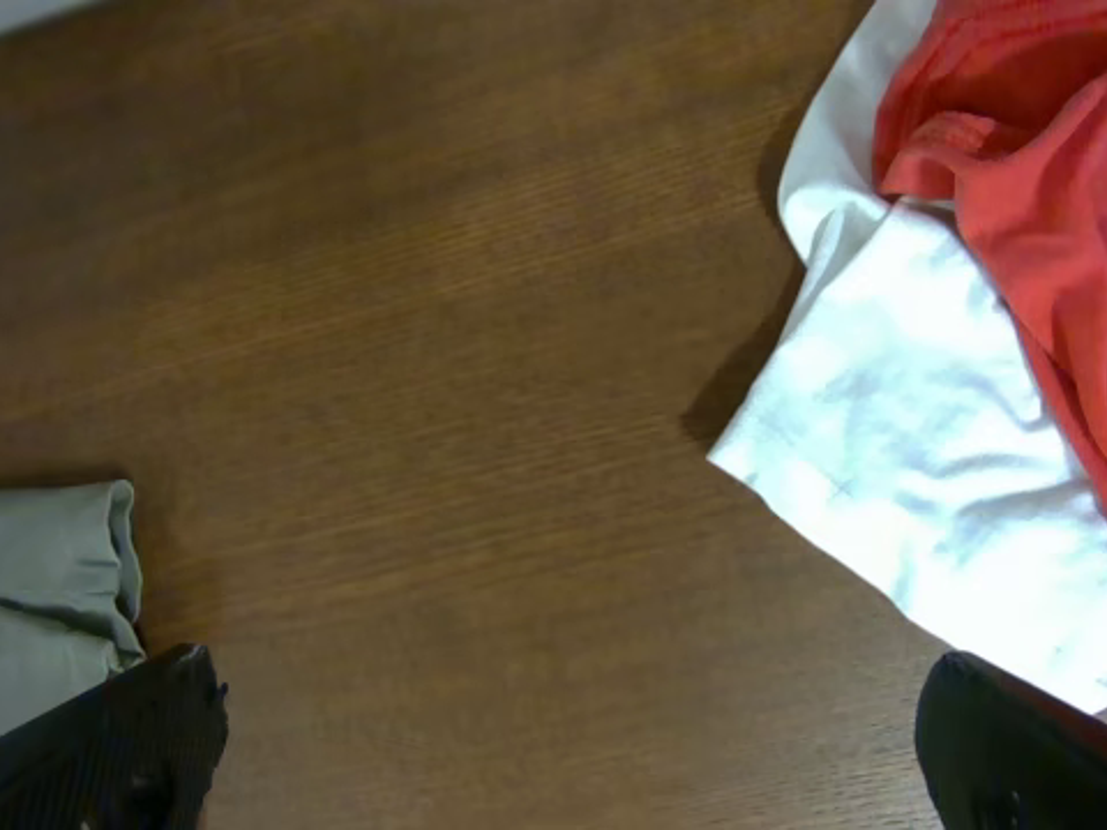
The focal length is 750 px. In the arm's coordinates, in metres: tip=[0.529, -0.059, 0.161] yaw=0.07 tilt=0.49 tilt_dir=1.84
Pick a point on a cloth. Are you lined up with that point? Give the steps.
Cloth: pixel (1101, 118)
Where the gripper would land: (623, 537)
Error right in the picture ≈ 0.134 m
Error up in the picture ≈ 0.122 m
Picture right, in the arm's axes = (cos(yaw), sin(yaw)) = (cos(0.07), sin(0.07)) = (0.998, 0.070)
Picture up, in the arm's axes = (-sin(yaw), cos(yaw)) = (-0.070, 0.998)
Move = error right × picture right + error up × picture up = 0.134 × (0.998, 0.070) + 0.122 × (-0.070, 0.998) = (0.125, 0.131) m
Goal = tip + move = (0.529, -0.059) + (0.125, 0.131) = (0.654, 0.072) m
Length of the move = √(0.125² + 0.131²) = 0.181 m
Lined up (within 0.02 m)? 0.181 ≥ 0.02, so no
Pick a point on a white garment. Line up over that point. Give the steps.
White garment: pixel (895, 446)
Where the gripper would land: (623, 537)
Error right in the picture ≈ 0.086 m
Error up in the picture ≈ 0.031 m
Picture right, in the arm's axes = (cos(yaw), sin(yaw)) = (cos(0.07), sin(0.07)) = (0.998, 0.070)
Picture up, in the arm's axes = (-sin(yaw), cos(yaw)) = (-0.070, 0.998)
Move = error right × picture right + error up × picture up = 0.086 × (0.998, 0.070) + 0.031 × (-0.070, 0.998) = (0.084, 0.037) m
Goal = tip + move = (0.529, -0.059) + (0.084, 0.037) = (0.613, -0.022) m
Length of the move = √(0.084² + 0.037²) = 0.092 m
Lined up already (within 0.02 m)? 0.092 ≥ 0.02, so no
